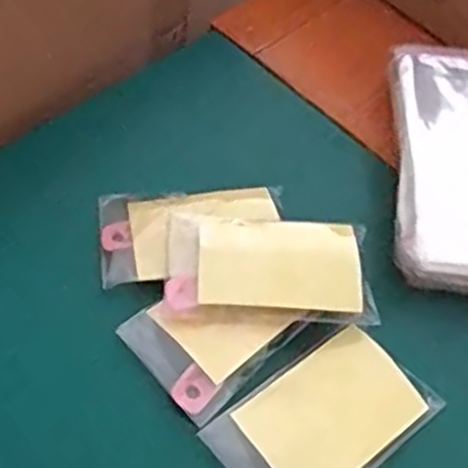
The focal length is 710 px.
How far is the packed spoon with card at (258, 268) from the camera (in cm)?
41.7
